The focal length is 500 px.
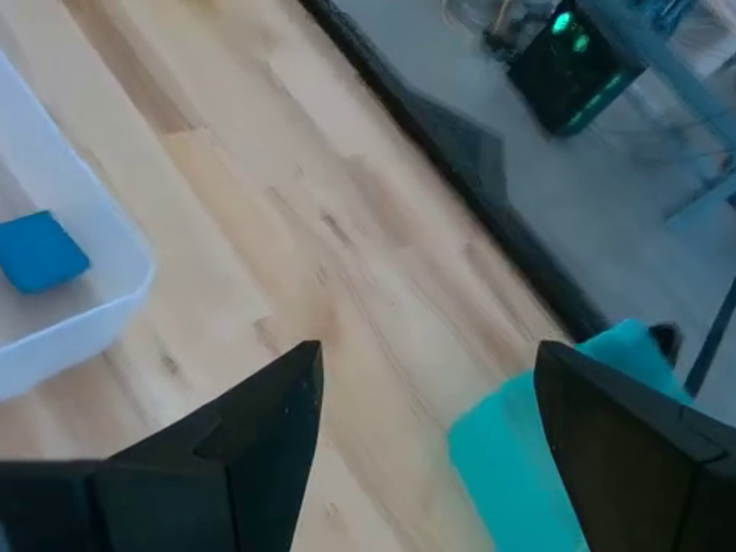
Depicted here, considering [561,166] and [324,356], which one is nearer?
[324,356]

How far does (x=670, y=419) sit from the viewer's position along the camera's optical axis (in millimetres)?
68

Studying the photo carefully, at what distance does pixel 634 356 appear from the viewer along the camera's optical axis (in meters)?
0.390

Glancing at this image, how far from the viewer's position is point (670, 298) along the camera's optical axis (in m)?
2.376

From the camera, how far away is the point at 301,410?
0.287 ft

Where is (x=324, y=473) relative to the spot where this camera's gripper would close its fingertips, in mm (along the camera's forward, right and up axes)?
(171, -39, -92)

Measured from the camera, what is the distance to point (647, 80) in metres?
3.154

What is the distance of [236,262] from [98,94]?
6.05 inches

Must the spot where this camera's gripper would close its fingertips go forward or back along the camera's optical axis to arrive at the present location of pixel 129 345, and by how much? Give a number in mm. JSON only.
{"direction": "forward", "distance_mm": 159}

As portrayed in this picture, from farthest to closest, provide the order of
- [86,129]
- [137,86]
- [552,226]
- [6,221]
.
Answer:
[552,226] > [137,86] > [86,129] > [6,221]

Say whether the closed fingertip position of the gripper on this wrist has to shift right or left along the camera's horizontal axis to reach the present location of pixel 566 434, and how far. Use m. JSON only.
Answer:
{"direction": "right", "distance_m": 0.022}

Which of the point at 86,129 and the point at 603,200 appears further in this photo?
the point at 603,200

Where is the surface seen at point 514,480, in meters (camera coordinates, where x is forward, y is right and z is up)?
(0.279, 0.084, -0.117)

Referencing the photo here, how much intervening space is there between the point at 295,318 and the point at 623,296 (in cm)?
221.3

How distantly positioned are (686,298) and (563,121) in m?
1.130

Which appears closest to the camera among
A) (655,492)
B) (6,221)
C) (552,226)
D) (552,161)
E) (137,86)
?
(655,492)

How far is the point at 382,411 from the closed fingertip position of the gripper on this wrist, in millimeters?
220

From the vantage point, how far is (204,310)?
0.298 meters

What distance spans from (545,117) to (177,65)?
8.980ft

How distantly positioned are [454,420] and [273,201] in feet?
0.663

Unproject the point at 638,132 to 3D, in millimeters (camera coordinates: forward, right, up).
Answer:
(3263, 1816, 961)

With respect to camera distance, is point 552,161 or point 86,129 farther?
point 552,161

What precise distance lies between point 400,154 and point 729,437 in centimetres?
43.0

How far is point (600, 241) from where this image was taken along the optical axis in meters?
2.348

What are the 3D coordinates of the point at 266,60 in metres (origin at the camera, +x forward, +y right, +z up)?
(0.450, -0.091, 0.194)

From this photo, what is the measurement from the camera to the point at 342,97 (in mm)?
474

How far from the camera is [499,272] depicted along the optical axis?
445 mm
